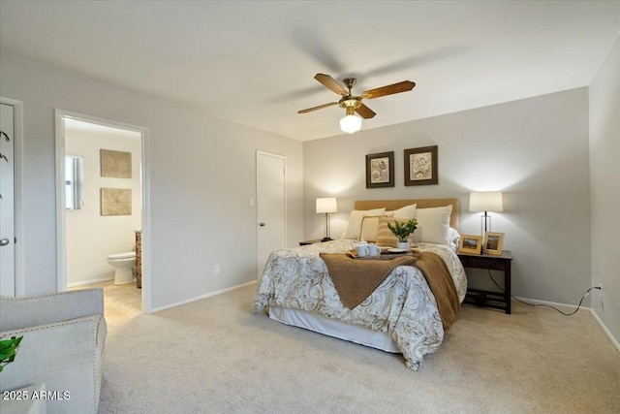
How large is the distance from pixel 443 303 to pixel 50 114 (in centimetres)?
378

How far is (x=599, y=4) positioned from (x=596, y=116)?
148 cm

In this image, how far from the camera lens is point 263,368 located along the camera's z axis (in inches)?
83.6

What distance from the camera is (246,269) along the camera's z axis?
14.7 feet

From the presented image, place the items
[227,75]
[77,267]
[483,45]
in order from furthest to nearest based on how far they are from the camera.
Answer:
[77,267]
[227,75]
[483,45]

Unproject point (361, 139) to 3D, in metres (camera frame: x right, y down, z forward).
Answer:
(0.86, -1.13, 4.87)

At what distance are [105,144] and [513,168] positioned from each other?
6196 mm

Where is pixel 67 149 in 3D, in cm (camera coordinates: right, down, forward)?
(-385, -91, 464)

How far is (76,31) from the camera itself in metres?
2.10

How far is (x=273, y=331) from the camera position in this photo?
2.78 metres

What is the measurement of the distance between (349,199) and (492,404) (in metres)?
3.56

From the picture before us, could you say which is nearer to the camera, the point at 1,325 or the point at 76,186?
the point at 1,325

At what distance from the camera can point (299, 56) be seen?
2.46m

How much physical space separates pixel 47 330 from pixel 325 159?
445 cm

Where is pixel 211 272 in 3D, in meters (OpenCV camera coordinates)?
(-1.34, 0.90, 3.98)

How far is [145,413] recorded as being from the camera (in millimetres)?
1679

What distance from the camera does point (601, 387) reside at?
6.03 ft

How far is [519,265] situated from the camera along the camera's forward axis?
139 inches

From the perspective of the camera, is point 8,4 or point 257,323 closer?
point 8,4

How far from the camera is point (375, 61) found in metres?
2.57

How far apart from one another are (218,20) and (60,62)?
1638 millimetres

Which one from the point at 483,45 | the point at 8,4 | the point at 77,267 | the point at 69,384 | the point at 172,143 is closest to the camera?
the point at 69,384

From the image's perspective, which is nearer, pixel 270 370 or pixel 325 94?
pixel 270 370
